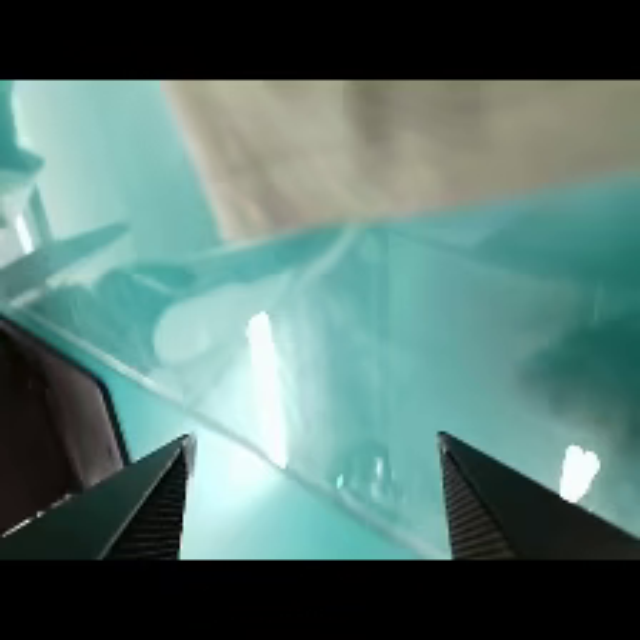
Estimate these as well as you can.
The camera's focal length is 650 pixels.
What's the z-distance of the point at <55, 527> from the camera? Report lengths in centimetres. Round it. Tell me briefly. Along the camera's viewing axis, the point at <55, 527> is 11 cm out.
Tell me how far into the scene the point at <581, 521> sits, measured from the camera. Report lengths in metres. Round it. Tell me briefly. Seen from the camera, the point at <581, 521> lies at a depth of 0.12 m.
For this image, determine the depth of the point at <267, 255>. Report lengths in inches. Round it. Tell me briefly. From the viewpoint of this photo, the point at <267, 255> is 7 in away.
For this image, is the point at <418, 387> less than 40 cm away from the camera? Yes.
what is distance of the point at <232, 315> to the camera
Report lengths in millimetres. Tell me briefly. The z-distance from the camera to the point at <232, 315> is 218 mm.
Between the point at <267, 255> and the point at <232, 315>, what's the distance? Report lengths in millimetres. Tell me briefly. The estimated distance from the point at <232, 315> to the point at <267, 255> is 34 mm.
